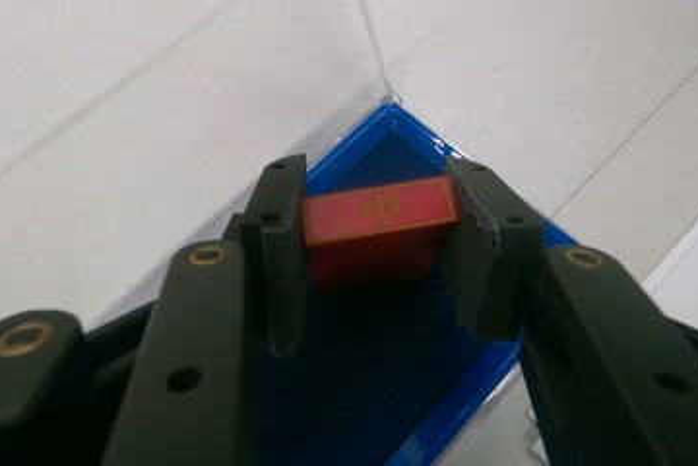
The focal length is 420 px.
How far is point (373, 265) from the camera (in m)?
0.107
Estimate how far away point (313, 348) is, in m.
0.117
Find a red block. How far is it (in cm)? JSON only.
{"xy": [377, 228], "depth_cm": 9.4}
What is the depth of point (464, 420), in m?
0.107
